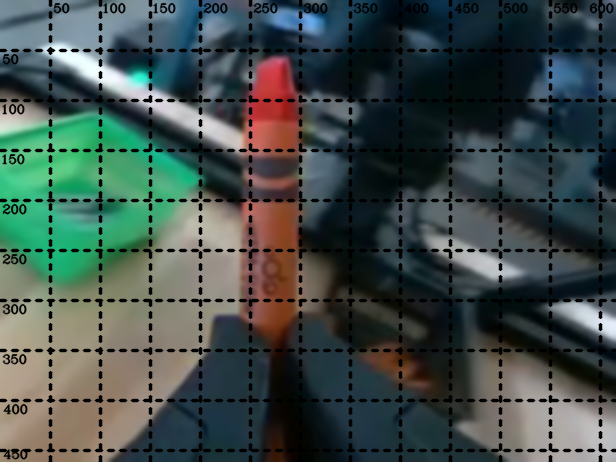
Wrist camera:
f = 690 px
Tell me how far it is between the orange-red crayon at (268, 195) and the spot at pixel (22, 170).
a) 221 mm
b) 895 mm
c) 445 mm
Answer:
c) 445 mm
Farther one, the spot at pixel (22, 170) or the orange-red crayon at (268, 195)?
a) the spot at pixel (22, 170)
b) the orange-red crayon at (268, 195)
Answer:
a) the spot at pixel (22, 170)
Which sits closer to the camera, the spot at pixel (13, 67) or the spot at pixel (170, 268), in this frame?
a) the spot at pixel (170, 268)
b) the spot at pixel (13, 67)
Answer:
a) the spot at pixel (170, 268)
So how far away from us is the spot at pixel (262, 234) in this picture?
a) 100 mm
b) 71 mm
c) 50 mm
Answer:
a) 100 mm
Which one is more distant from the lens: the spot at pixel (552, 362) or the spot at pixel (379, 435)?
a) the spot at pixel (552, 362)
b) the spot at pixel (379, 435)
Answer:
a) the spot at pixel (552, 362)
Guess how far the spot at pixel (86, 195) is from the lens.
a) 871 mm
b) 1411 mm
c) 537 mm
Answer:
c) 537 mm
